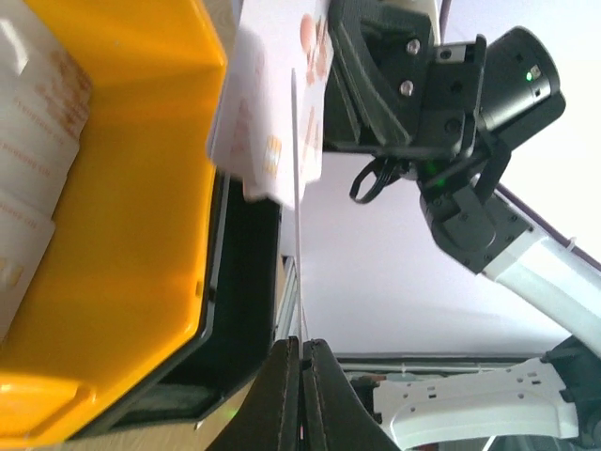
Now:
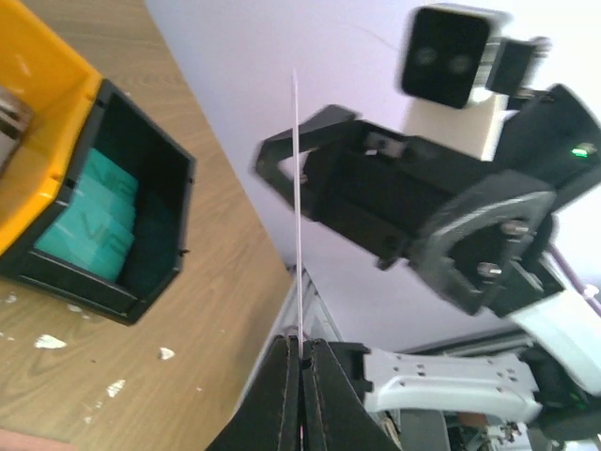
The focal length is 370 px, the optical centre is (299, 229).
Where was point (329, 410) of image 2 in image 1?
on the gripper
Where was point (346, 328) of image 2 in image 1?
[316, 324]
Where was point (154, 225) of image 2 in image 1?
[227, 274]
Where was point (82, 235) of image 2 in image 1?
hidden
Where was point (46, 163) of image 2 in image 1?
[177, 255]
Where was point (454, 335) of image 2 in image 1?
[416, 351]
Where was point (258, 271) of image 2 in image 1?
hidden
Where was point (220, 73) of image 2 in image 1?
hidden
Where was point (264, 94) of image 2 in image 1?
hidden
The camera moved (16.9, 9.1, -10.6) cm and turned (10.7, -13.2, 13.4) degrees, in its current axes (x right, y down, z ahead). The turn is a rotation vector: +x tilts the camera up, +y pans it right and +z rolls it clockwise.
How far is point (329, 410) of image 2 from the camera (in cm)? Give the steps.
Match in image 1: it moves with the camera, so can't triangulate
Depth by eye ≈ 5.9 cm
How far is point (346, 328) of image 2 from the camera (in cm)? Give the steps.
Match in image 1: (316, 324)
Lens distortion: small
With the camera's turn undone = (316, 324) rotated by (-10.7, 13.2, -13.4) degrees = (441, 390)
Shift in x = 441 − 346 = 95 px
Pixels from centre = 441 − 299 = 142 px
Depth = (focal length × move right − pixels from centre × move ahead) / shift = (370 × 16.9 − 142 × (-10.6)) / 95 = (6253 − (-1505.2)) / 95 = 7758.2 / 95 = 81.7 cm
